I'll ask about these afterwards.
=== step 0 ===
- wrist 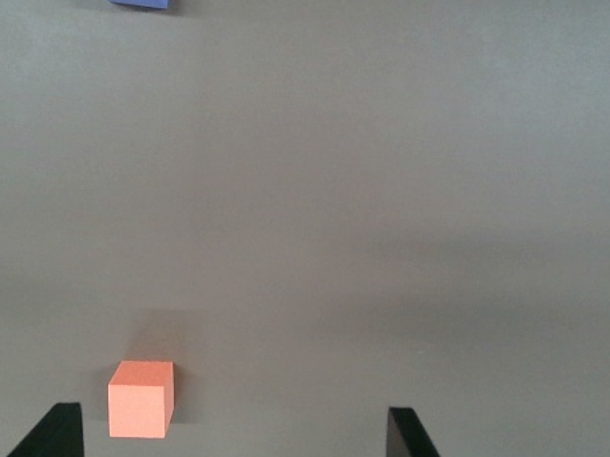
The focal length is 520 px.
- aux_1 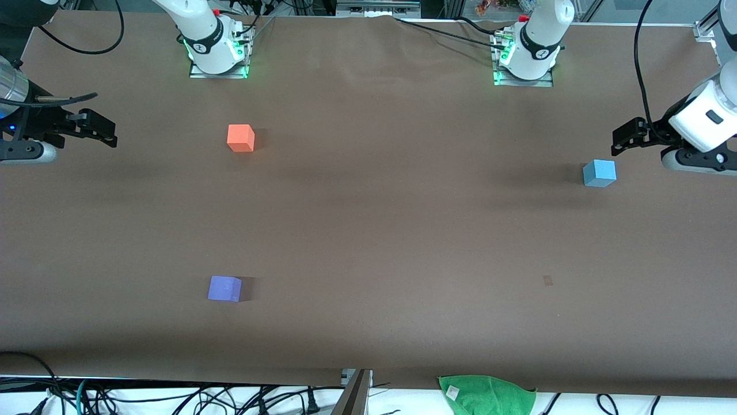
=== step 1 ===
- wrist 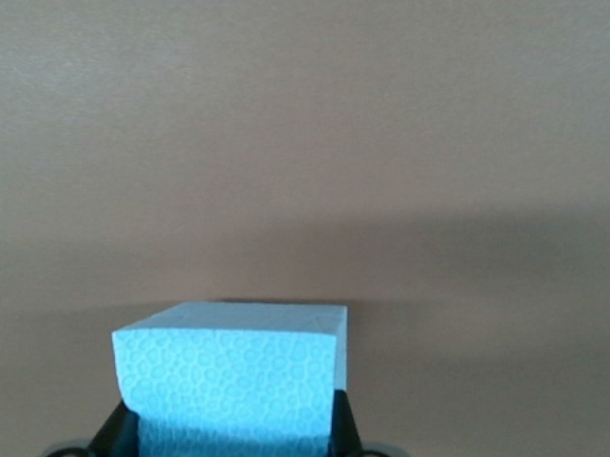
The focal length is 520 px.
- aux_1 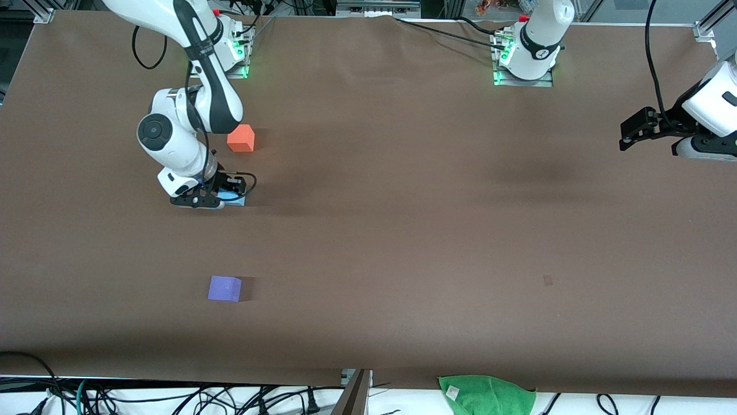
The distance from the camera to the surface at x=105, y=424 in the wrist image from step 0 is 24.0 in.
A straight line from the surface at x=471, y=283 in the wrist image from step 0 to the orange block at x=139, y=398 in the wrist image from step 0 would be 15.5 in long.
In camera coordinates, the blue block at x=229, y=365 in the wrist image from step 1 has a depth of 5.1 in.
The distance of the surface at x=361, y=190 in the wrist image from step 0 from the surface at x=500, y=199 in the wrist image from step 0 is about 6.2 in.
